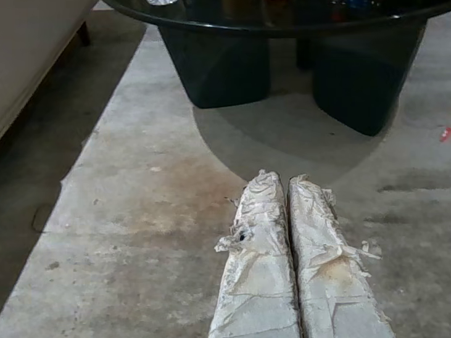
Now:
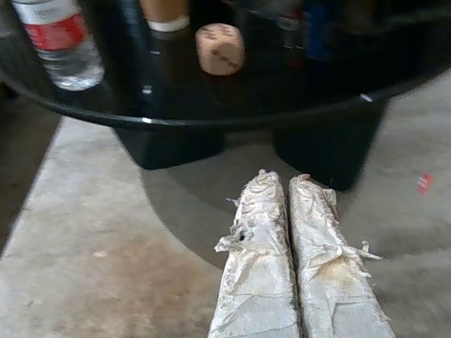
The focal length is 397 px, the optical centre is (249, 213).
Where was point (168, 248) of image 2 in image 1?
[213, 168]
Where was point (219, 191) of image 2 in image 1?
[261, 128]
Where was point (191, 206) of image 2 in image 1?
[235, 139]
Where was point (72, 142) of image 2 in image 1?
[136, 83]
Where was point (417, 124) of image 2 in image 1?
[447, 86]
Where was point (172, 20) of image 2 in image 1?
out of view
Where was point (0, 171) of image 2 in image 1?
[74, 102]
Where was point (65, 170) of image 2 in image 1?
[129, 104]
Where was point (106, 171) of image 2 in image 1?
[164, 107]
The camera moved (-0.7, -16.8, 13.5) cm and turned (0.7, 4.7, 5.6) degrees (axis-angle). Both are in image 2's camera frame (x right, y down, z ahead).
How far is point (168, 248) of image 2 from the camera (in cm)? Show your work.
Match in image 1: (213, 168)
Lens distortion: small
Without the rotation = (213, 168) rotated by (-0.7, -4.7, -5.6) degrees = (176, 178)
Shift in y = 178 - 248 = -70 px
Pixels from centre = 178 - 213 = -35 px
Depth = (focal length * move down - pixels from centre * move ahead) / shift = (397 * (-16.8) - (-35) * 13.5) / (-70) = (-6669.6 - (-472.5)) / (-70) = -6197.1 / (-70) = 88.5 cm
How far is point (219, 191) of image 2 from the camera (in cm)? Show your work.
Match in image 1: (261, 128)
Lens distortion: small
Without the rotation = (261, 128) rotated by (-0.7, -4.7, -5.6) degrees = (220, 134)
Shift in y = 134 - 191 = -57 px
Pixels from centre = 134 - 213 = -79 px
Depth = (focal length * move down - pixels from centre * move ahead) / shift = (397 * (-16.8) - (-79) * 13.5) / (-57) = (-6669.6 - (-1066.5)) / (-57) = -5603.1 / (-57) = 98.3 cm
